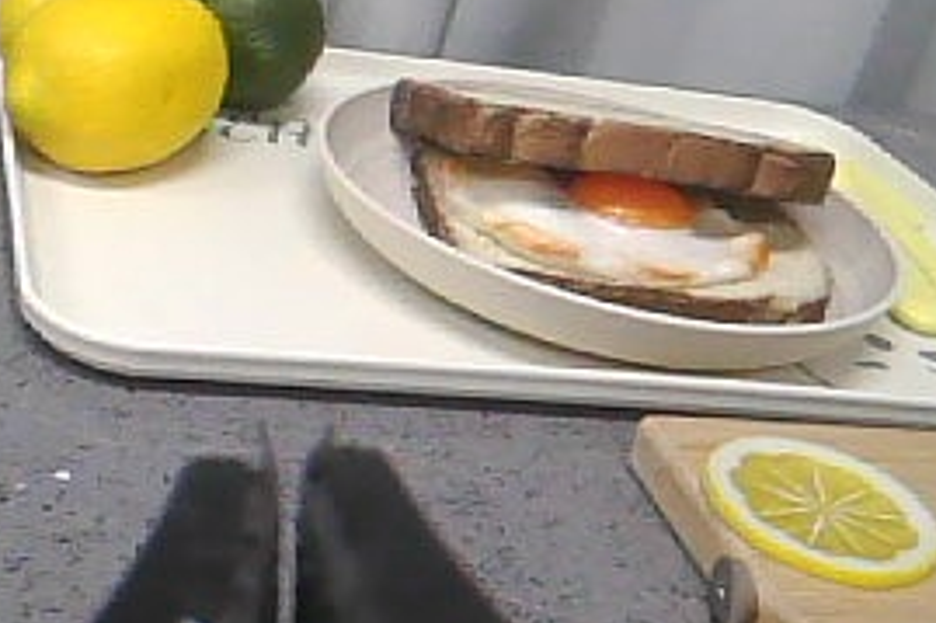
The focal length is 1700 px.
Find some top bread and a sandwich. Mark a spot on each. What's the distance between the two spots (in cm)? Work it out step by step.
Top bread: pixel (715, 158), depth ≈ 56.0 cm
Sandwich: pixel (638, 210), depth ≈ 56.0 cm
Gap in the image plane ≈ 3.0 cm
Depth gap = 56.0 - 56.0 = 0.0 cm
Straight-line distance = sqrt(gap in the image plane^2 + depth gap^2) = sqrt(3.0^2 + 0.0^2) = 3.0 cm
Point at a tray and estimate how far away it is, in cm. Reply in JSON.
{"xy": [196, 269], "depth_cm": 53.0}
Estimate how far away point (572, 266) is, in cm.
52.9
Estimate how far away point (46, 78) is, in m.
0.557
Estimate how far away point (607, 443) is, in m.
0.483
